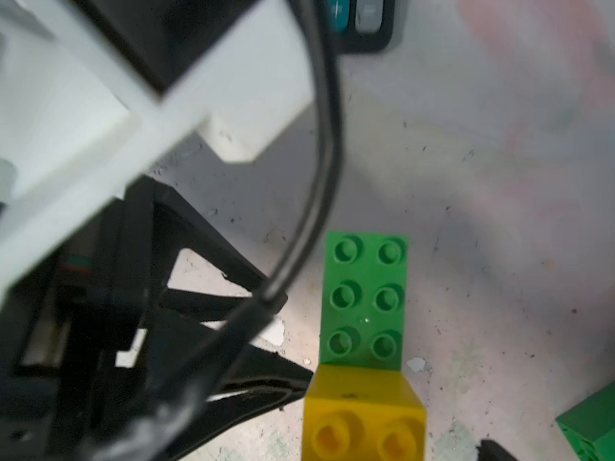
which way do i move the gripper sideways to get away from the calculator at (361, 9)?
left
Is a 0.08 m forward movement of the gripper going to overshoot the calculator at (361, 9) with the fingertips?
nope
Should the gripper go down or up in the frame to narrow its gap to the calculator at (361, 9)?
up
